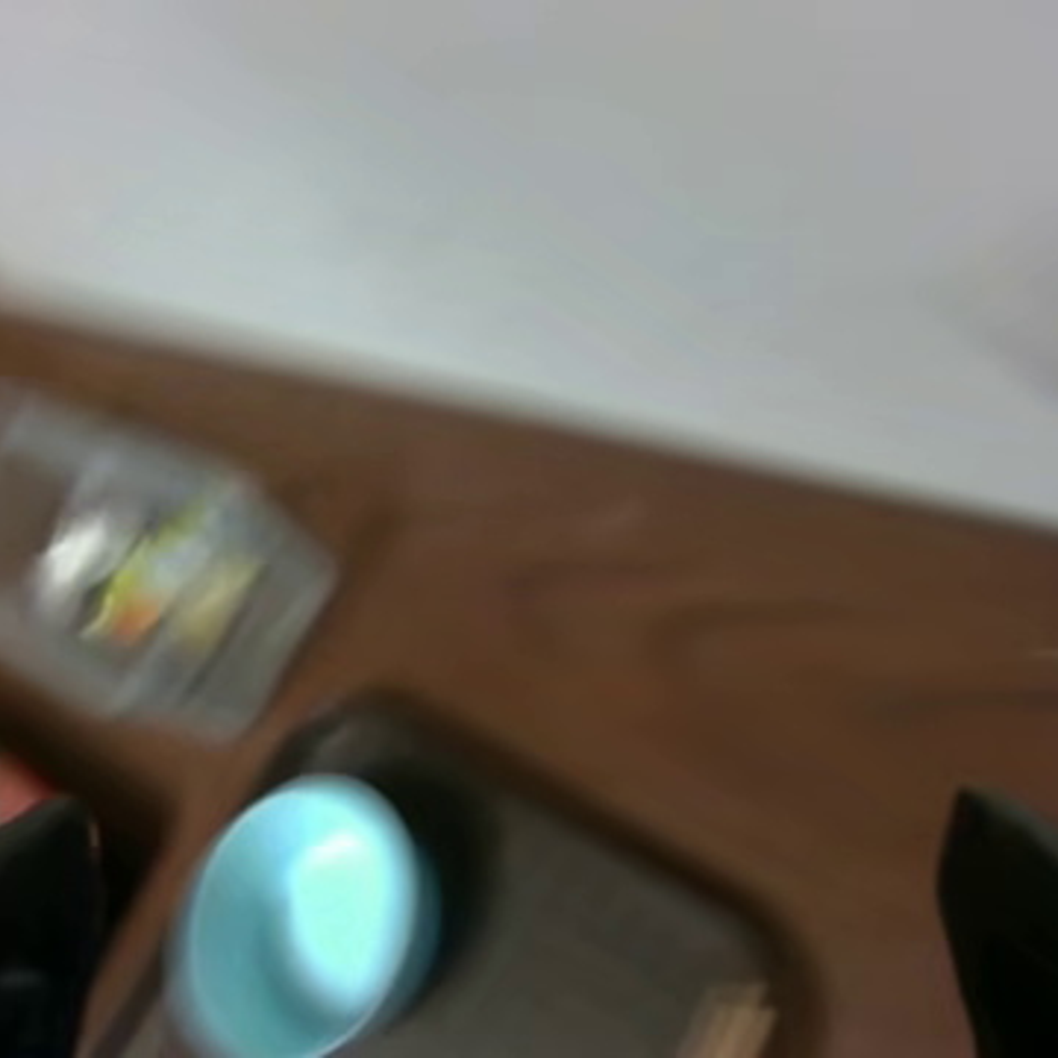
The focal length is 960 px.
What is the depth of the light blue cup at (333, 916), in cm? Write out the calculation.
Real size ≈ 12.5 cm
Edge pixels: (183, 916), (436, 916)
Apparent size = 436 − 183 = 253 px
Depth = focal length × real size ÷ apparent size = 960 × 12.5 ÷ 253 = 47.4 cm
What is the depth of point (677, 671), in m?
0.46
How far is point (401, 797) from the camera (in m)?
0.49
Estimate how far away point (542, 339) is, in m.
0.48
